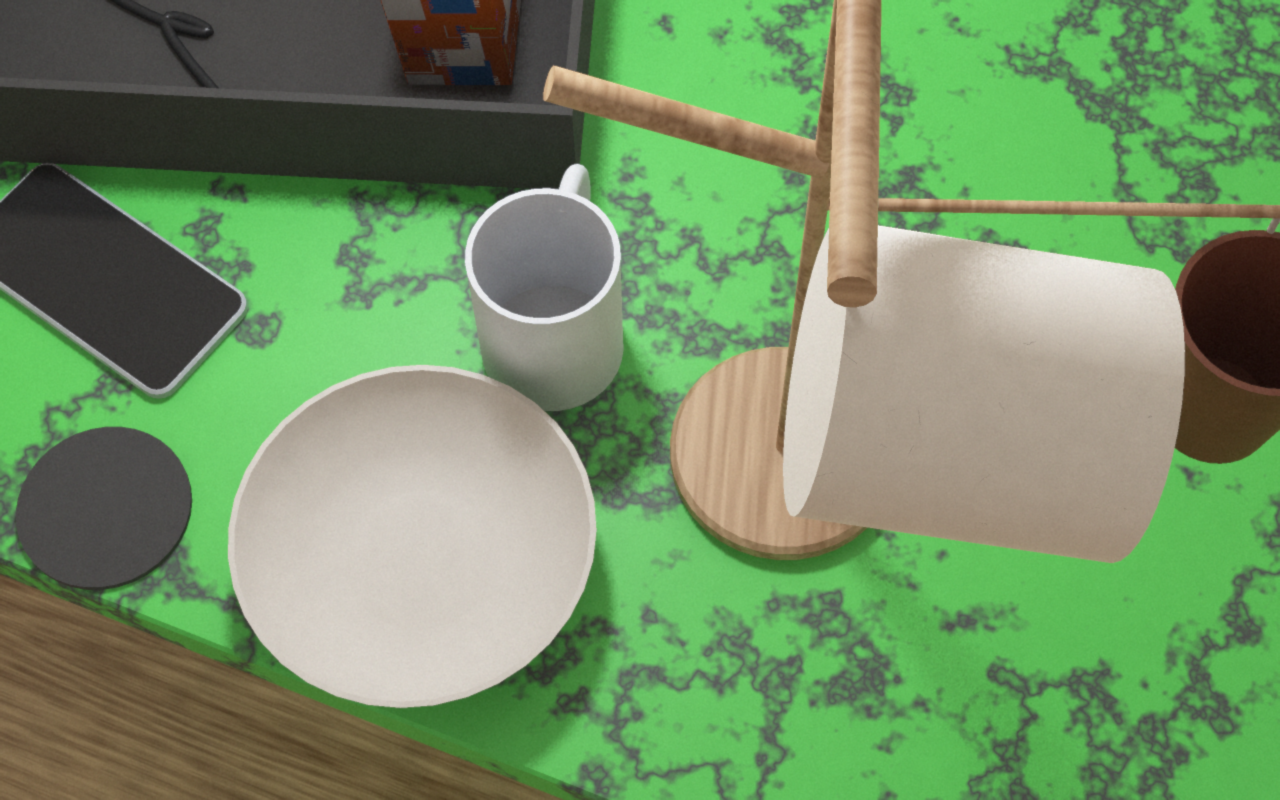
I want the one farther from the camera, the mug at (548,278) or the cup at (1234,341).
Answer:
The mug
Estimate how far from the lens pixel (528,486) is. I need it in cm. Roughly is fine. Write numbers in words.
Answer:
One hundred one centimetres
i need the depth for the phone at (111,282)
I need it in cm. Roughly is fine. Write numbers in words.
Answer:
One hundred eight centimetres
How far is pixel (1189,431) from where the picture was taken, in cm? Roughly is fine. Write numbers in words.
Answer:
Eighty-three centimetres
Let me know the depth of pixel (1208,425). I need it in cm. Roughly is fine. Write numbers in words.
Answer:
Eighty-two centimetres
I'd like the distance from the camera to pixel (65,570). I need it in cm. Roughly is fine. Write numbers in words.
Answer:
One hundred one centimetres
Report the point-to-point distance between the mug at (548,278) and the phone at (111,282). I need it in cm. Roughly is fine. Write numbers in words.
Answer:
Twenty-four centimetres
